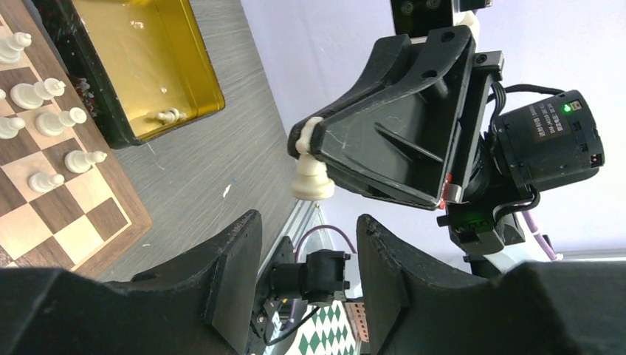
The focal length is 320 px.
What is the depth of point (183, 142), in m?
0.437
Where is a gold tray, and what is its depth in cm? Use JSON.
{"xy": [144, 32], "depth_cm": 39.3}
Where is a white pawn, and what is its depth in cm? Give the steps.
Location: (79, 159)
Edge pixels: (65, 161), (102, 161)
Apparent span = 102 − 65 = 37 px
Real span ≈ 3.1 cm
Distance from the camera = focal length × real span / apparent span = 320 × 3.1 / 37 = 26.8 cm
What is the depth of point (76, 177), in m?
0.273
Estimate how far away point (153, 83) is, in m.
0.395
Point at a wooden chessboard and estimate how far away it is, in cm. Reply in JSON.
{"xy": [70, 227], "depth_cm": 26.2}
